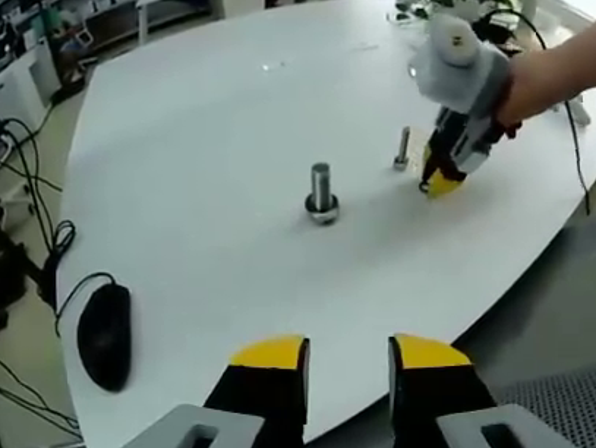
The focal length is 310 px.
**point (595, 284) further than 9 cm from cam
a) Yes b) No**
a)

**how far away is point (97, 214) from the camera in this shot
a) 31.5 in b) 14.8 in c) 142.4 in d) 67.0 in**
b)

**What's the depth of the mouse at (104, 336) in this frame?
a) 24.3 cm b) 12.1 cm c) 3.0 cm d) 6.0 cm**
a)

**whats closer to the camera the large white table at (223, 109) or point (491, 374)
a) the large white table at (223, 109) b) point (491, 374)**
b)

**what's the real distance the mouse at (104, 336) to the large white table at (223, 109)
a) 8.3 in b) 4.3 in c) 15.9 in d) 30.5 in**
c)

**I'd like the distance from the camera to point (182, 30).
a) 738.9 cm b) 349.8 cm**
b)

